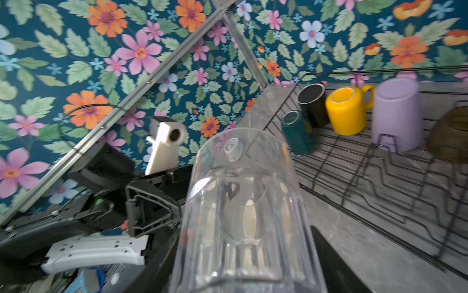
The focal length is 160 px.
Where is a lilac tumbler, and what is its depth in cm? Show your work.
Pixel: (397, 116)
Endpoints: (397, 78), (397, 151)
Apparent size = 151 − 78 = 73 px
Actual size ≈ 14.0 cm
Distance from the camera = focal length × actual size ÷ apparent size = 160 × 14.0 ÷ 73 = 30.7 cm
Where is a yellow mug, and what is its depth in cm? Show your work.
Pixel: (346, 107)
Endpoints: (349, 86), (352, 134)
Apparent size = √((352 − 349)² + (134 − 86)²) = 48 px
Actual size ≈ 11.5 cm
Distance from the camera = focal length × actual size ÷ apparent size = 160 × 11.5 ÷ 48 = 38.3 cm
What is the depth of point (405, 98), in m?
0.28
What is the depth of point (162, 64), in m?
0.63
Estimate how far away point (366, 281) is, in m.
0.29
